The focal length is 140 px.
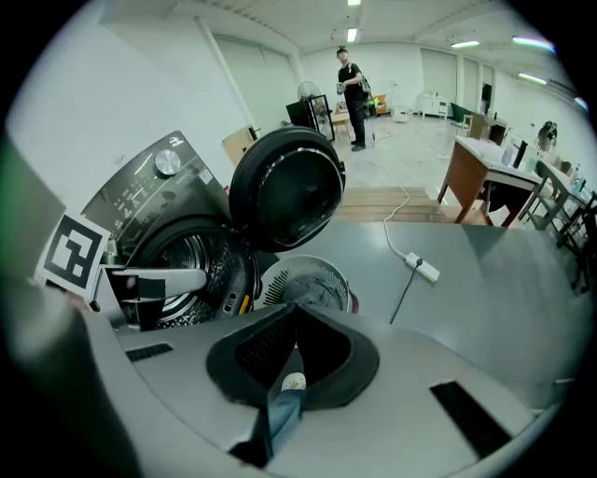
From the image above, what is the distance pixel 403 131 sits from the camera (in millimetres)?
2470

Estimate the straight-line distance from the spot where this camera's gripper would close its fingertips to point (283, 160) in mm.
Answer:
365

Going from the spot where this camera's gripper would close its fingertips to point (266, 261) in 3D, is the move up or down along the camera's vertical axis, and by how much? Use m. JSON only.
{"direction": "down", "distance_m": 0.068}

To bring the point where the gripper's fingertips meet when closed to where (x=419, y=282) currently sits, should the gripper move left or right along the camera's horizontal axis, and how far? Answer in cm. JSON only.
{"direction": "right", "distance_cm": 61.3}

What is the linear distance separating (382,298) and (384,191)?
1.084 metres

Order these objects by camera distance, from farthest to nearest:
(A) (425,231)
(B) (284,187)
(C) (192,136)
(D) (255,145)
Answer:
(C) (192,136) → (A) (425,231) → (B) (284,187) → (D) (255,145)

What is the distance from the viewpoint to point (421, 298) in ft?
1.673

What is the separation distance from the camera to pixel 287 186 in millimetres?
414

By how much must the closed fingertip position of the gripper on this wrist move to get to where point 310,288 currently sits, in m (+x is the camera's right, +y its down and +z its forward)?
(0.061, 0.177, 0.485)

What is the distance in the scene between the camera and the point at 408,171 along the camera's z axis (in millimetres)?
1488

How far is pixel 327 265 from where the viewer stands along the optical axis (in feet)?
1.668

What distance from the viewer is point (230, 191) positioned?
14.16 inches

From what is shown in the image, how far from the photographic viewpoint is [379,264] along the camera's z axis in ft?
2.266

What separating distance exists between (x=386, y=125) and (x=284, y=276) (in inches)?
188.15

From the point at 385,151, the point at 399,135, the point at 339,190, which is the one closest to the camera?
the point at 339,190

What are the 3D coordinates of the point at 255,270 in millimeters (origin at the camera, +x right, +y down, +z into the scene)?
(-179, 141, 565)

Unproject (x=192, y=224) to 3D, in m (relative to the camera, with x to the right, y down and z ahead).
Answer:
(-0.276, -0.032, 0.318)

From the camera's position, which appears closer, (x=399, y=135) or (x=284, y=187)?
(x=284, y=187)

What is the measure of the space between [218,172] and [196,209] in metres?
1.161

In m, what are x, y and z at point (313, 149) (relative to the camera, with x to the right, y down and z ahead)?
(0.049, -0.264, 0.386)

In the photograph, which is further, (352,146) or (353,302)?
(352,146)

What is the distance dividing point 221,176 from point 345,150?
7.443 feet

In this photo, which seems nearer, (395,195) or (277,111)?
(395,195)

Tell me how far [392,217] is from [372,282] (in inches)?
22.02

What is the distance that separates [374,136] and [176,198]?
3723 millimetres

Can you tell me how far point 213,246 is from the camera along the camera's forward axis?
766 mm

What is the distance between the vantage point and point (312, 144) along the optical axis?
378mm
